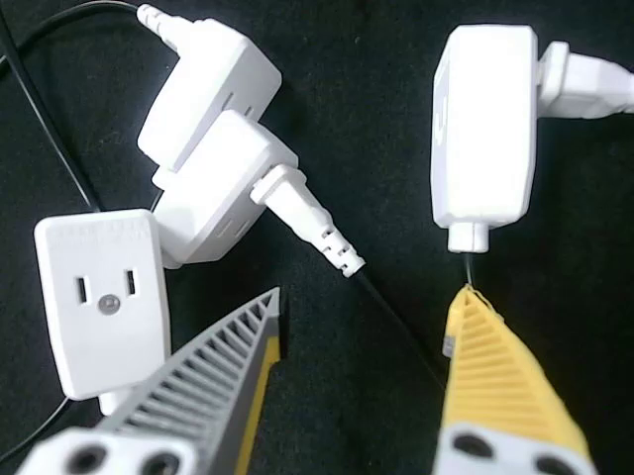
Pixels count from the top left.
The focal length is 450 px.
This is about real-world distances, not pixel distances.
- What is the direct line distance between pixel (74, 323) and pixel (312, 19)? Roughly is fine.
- 125 millimetres
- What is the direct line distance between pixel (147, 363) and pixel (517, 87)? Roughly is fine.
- 117 millimetres
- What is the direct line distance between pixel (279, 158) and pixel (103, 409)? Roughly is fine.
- 86 millimetres
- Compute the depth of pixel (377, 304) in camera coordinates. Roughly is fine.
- 141 millimetres
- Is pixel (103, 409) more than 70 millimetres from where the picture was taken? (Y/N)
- Y
